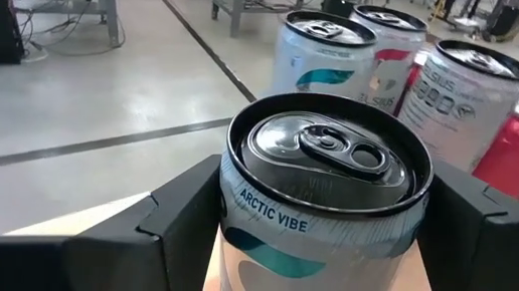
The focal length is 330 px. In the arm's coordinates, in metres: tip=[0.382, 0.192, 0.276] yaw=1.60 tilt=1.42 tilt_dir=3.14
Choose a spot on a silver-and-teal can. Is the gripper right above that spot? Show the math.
Silver-and-teal can: pixel (325, 191)
Going straight down, the gripper lands at: (301, 169)
Error right in the picture ~ 0.000 m
Error up in the picture ~ -0.028 m
Picture right, in the arm's axes = (cos(yaw), sin(yaw)) = (cos(1.60), sin(1.60)) = (-0.029, 1.000)
Picture up, in the arm's axes = (-sin(yaw), cos(yaw)) = (-1.000, -0.029)
Move = error right * picture right + error up * picture up = 0.000 * (-0.029, 1.000) + (-0.028) * (-1.000, -0.029) = (0.028, 0.001) m
Goal = tip + move = (0.382, 0.192) + (0.028, 0.001) = (0.410, 0.193) m
Distance to move = sqrt(0.028**2 + 0.001**2) = 0.028 m
Lined up (within 0.02 m)? 0.028 >= 0.02, so no
